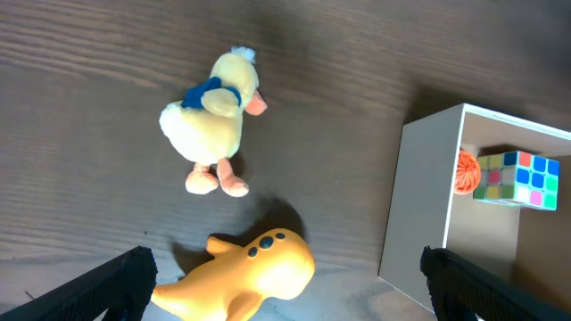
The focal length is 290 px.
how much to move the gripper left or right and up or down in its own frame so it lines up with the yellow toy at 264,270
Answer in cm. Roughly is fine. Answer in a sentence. The in-plane displacement from the gripper axis to the yellow toy at 264,270 amounts to 2 centimeters to the left and 13 centimeters down.
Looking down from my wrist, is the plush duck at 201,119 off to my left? yep
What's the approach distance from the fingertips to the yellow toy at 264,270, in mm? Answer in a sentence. In the pointing direction, the distance still to close between the jaws and the yellow toy at 264,270 is 118 millimeters.
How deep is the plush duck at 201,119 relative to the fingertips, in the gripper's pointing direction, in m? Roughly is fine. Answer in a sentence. Depth-wise, along the approach, the plush duck at 201,119 lies in front of the fingers by 0.18 meters.
